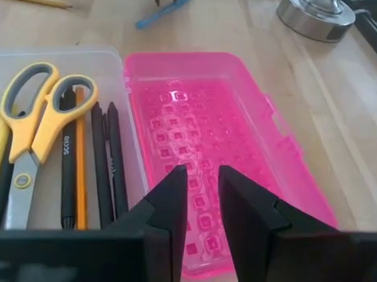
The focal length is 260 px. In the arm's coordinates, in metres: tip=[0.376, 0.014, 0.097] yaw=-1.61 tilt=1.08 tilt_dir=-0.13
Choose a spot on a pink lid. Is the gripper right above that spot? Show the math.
Pink lid: at (204, 114)
Spot straight below the gripper: (169, 255)
Gap right in the image ~ 0.032 m
Gap up in the image ~ 0.140 m
Image right, in the arm's axes = (cos(yaw), sin(yaw)) = (cos(-1.61), sin(-1.61)) = (-0.039, -0.999)
Image up, in the arm's axes = (-sin(yaw), cos(yaw)) = (0.999, -0.039)
Move = gap right * image right + gap up * image up = 0.032 * (-0.039, -0.999) + 0.140 * (0.999, -0.039) = (0.139, -0.037) m
New position = tip + move = (0.376, 0.014) + (0.139, -0.037) = (0.515, -0.023) m
Length of the move = sqrt(0.139**2 + (-0.037)**2) = 0.144 m
Lined up (within 0.02 m)? 0.144 >= 0.02, so no
